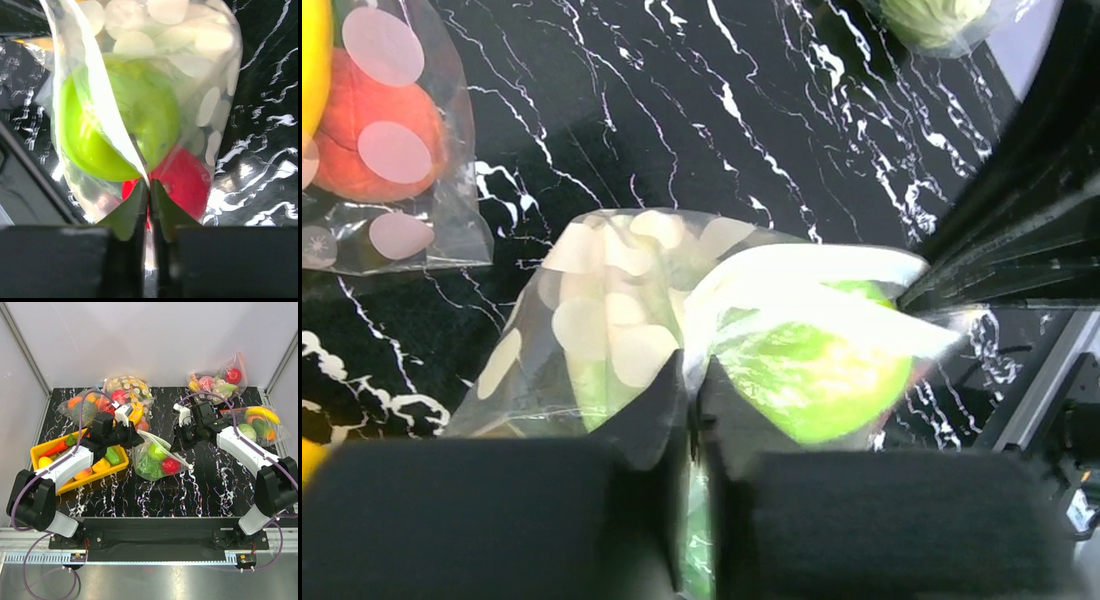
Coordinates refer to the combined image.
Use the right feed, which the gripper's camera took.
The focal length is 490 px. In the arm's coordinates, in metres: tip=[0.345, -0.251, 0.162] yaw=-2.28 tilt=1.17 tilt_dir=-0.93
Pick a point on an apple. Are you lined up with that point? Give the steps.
Apple: pixel (813, 375)
Going straight down, the gripper lands at: (579, 394)
Offset right in the picture ≈ 0.041 m
Offset up in the picture ≈ 0.000 m
Picture right, in the arm's axes = (cos(yaw), sin(yaw)) = (cos(-2.28), sin(-2.28)) = (-0.651, -0.759)
Picture up, in the arm's axes = (-sin(yaw), cos(yaw)) = (0.759, -0.651)
Move = offset right × picture right + offset up × picture up = 0.041 × (-0.651, -0.759) + 0.000 × (0.759, -0.651) = (-0.027, -0.031) m
New position = tip + move = (0.345, -0.251) + (-0.027, -0.031) = (0.318, -0.282) m
Length of the move = √((-0.027)² + (-0.031)²) = 0.041 m
Lined up (within 0.02 m)? 0.041 ≥ 0.02, so no
